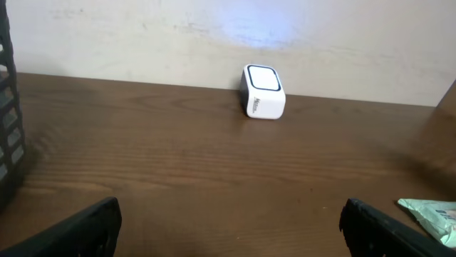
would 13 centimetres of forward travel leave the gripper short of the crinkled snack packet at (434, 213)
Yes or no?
yes
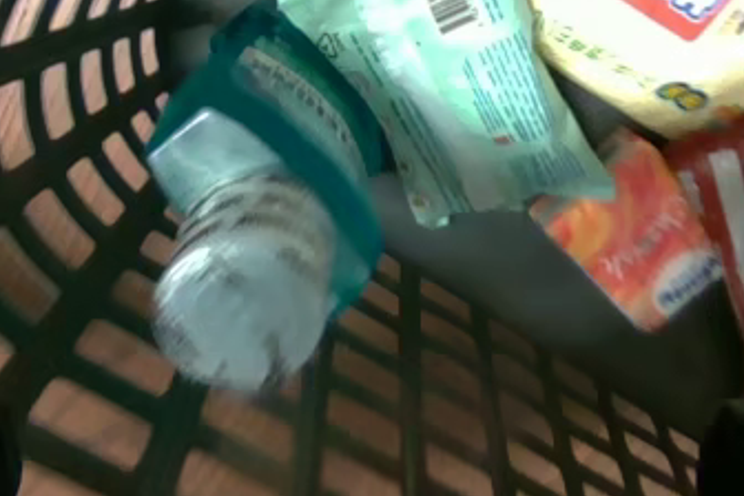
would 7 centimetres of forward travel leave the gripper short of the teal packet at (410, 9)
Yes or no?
yes
